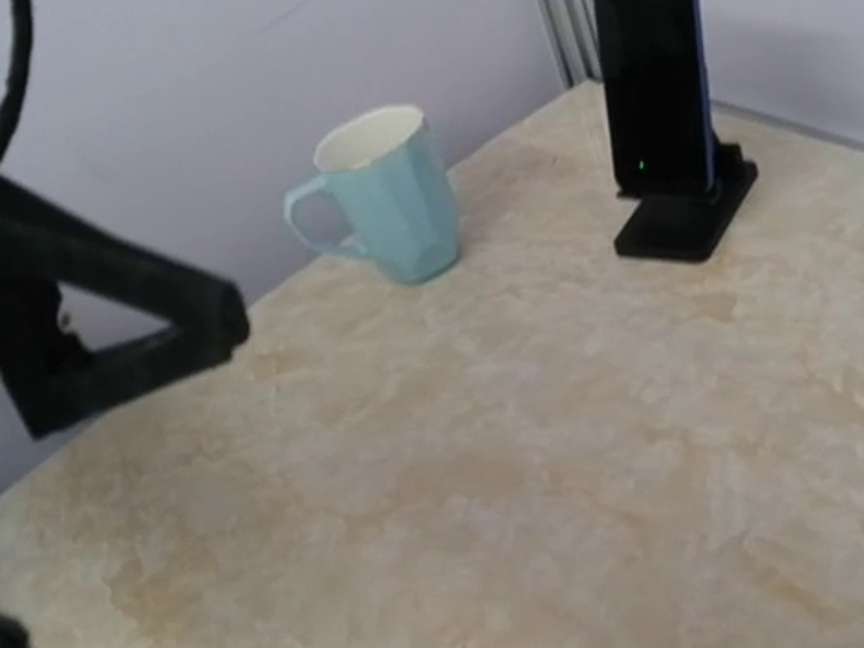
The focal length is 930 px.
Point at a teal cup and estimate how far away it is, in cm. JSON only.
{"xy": [383, 169], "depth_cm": 60.2}
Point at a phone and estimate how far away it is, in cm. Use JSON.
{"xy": [647, 13], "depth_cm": 54.8}
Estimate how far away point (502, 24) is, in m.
0.83
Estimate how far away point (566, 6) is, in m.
0.83
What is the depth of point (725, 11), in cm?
71.4
